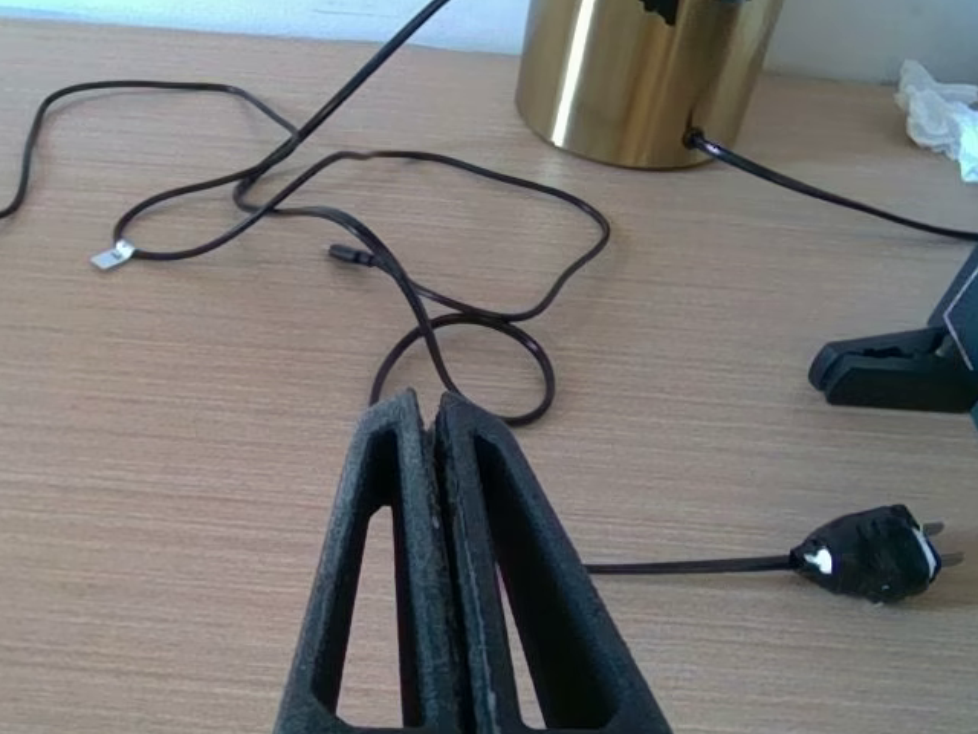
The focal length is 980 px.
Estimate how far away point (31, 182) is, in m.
0.459
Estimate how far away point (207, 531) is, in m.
0.332
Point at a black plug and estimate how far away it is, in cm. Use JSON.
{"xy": [868, 557], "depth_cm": 31.9}
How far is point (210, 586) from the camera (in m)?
0.317
